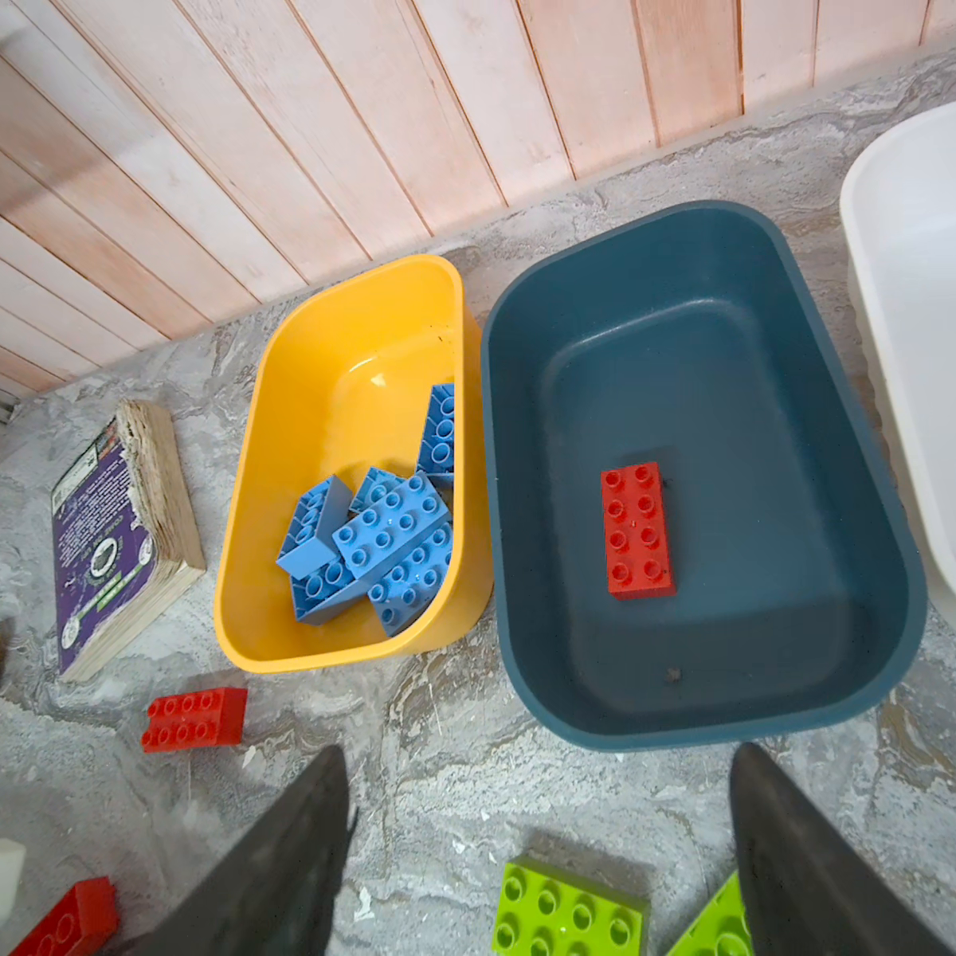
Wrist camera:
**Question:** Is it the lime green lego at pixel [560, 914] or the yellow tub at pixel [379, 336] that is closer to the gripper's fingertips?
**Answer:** the lime green lego

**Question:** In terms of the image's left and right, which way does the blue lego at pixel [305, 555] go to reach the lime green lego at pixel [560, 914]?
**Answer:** right

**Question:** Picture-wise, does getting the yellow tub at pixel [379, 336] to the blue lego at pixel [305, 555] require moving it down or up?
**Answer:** down

